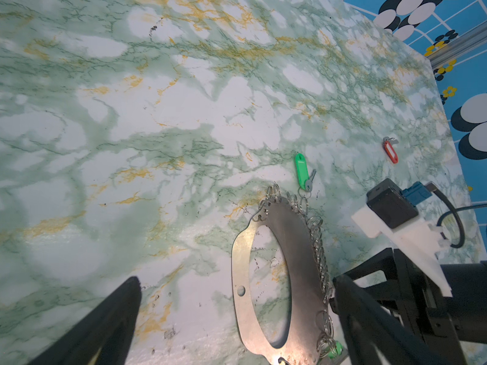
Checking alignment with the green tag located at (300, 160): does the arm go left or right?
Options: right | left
right
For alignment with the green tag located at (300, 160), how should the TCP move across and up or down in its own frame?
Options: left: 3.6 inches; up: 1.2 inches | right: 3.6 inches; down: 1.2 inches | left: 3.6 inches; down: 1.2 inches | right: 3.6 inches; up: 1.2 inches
right: 3.6 inches; down: 1.2 inches
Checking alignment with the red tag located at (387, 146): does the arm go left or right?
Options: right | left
right
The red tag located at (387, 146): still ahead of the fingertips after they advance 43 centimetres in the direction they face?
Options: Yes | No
No
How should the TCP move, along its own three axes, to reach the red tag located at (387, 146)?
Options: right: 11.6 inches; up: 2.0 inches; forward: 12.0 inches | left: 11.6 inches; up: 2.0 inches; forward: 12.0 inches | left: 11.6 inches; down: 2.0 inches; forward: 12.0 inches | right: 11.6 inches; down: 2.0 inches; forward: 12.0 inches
right: 11.6 inches; down: 2.0 inches; forward: 12.0 inches
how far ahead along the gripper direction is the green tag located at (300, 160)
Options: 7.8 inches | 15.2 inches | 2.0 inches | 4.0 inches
7.8 inches
